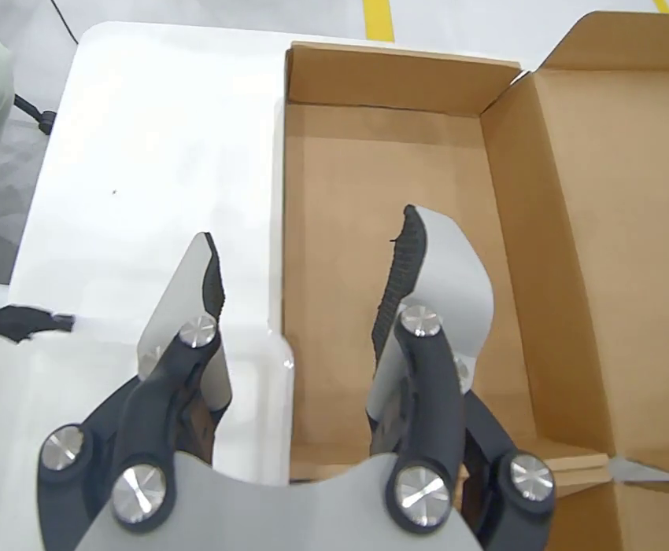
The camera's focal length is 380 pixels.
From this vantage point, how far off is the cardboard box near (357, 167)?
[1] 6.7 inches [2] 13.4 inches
[2]

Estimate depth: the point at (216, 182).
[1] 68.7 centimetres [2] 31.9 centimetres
[2]

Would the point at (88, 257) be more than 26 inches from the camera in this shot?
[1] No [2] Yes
[1]

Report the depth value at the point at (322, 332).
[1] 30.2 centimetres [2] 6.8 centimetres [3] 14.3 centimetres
[1]

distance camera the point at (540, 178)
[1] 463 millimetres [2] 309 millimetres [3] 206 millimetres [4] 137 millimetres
[2]

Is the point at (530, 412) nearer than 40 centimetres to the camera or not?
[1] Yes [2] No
[1]

